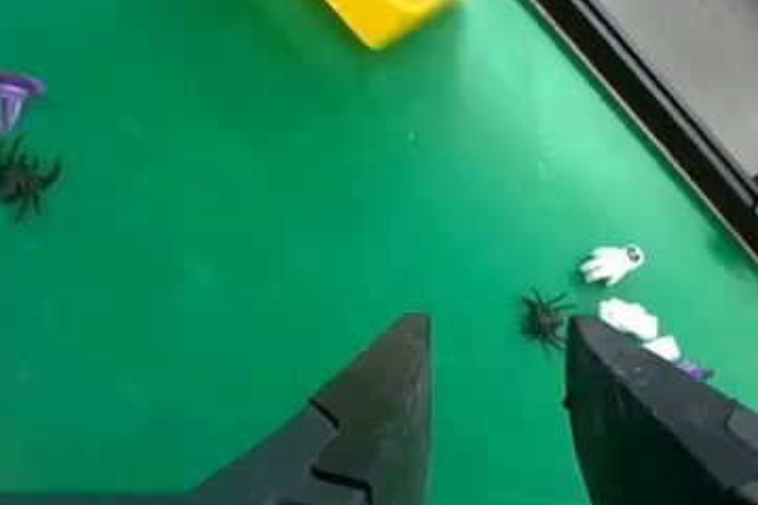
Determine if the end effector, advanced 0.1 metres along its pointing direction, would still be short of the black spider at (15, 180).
yes

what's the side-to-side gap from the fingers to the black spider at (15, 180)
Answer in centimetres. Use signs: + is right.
-17

